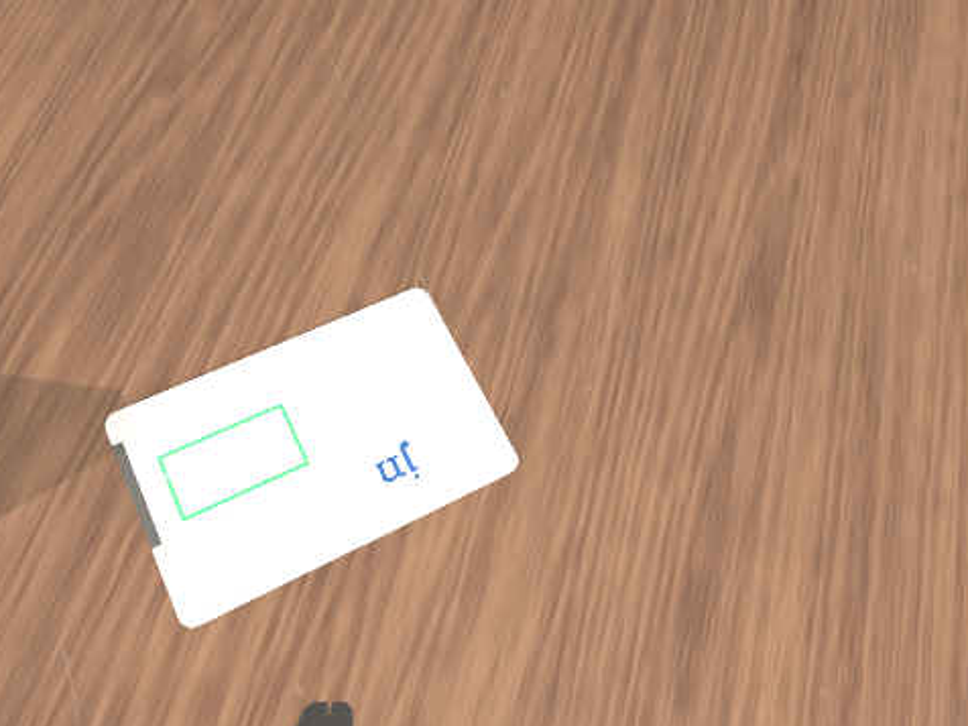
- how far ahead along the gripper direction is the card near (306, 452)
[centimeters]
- 8.1 cm
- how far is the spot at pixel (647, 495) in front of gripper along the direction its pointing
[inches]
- 3.2 in
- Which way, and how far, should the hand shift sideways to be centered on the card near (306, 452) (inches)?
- left 0.6 in
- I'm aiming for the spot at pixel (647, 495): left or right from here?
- right
